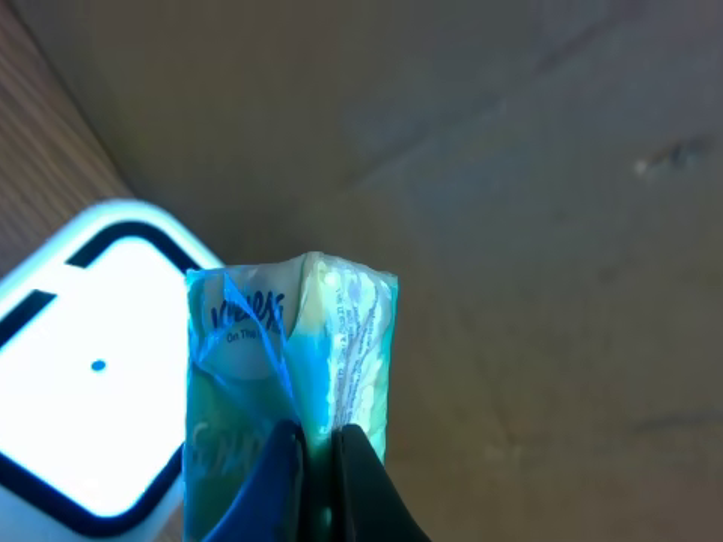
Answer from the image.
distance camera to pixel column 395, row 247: 21.1 centimeters
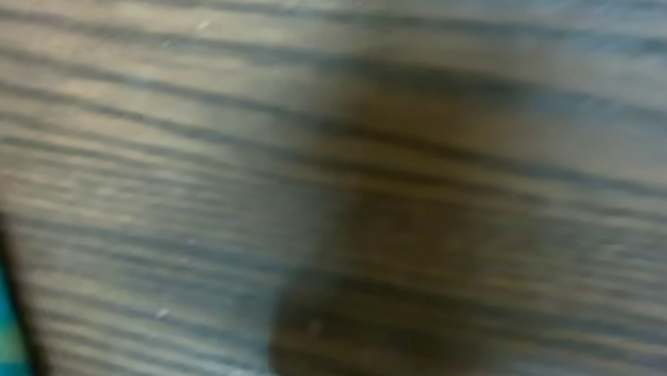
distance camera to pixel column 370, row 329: 10.6 centimeters
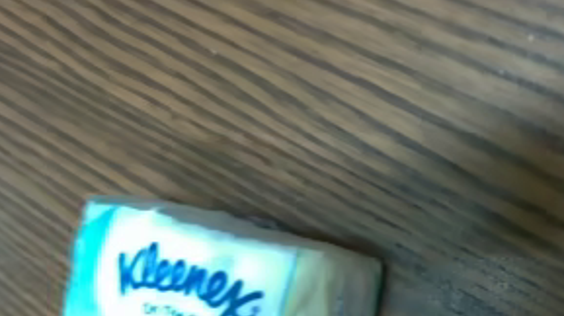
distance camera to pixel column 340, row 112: 12.3 centimeters
